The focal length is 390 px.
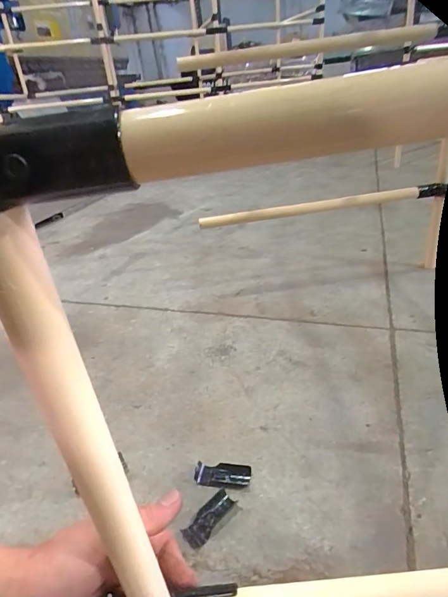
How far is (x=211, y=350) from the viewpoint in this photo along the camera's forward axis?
2.890ft

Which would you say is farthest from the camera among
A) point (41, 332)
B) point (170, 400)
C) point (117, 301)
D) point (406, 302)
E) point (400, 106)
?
point (117, 301)

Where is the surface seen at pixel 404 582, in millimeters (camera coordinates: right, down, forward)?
(142, 224, 309)

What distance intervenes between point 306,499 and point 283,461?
6.9 cm

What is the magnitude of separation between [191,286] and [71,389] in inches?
39.24

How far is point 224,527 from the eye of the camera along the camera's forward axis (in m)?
0.52

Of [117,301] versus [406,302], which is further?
[117,301]

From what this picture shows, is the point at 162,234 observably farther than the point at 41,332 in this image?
Yes

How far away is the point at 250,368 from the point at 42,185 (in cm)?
69.6

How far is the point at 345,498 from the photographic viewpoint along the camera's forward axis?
1.796 feet

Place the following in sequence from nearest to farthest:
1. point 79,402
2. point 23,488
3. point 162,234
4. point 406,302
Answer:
1. point 79,402
2. point 23,488
3. point 406,302
4. point 162,234

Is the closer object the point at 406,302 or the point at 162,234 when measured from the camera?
the point at 406,302

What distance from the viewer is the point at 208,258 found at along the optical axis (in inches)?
53.84

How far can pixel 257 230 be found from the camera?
1.59m

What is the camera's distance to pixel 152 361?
0.86m

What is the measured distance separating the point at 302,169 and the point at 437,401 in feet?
7.30

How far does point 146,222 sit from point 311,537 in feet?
5.00

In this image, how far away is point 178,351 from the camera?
886mm

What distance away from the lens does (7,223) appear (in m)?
0.16

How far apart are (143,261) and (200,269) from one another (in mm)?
240

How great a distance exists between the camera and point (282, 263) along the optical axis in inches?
50.43

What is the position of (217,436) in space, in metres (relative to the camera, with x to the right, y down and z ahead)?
(-0.011, 0.232, 0.661)

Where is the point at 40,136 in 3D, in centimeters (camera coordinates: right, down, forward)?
(-6.8, -6.0, 14.6)
